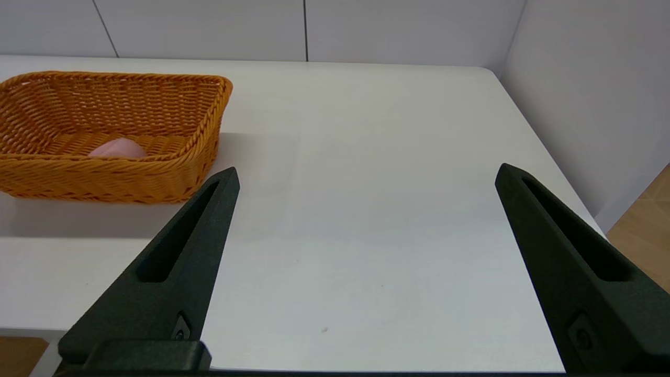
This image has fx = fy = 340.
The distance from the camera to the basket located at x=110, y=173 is 33.5 centimeters.
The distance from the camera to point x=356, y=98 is 60.8 centimeters.
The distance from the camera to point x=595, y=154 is 41.8 centimeters.
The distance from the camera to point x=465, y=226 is 38.1 centimeters.
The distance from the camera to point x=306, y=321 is 29.8 centimeters.
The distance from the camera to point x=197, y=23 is 65.1 centimeters.
